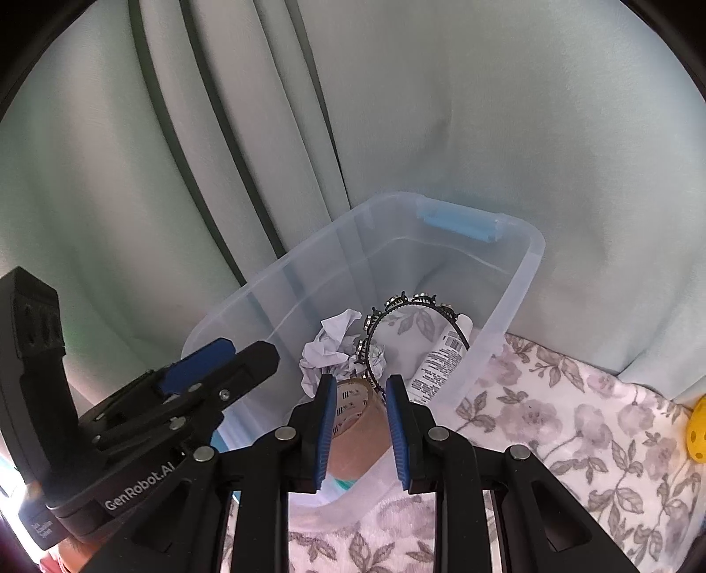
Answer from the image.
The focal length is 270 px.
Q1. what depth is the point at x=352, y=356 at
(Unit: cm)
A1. 26.5 cm

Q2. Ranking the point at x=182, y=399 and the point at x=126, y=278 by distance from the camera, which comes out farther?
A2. The point at x=126, y=278

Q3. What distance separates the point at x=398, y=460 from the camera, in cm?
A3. 8.0 cm

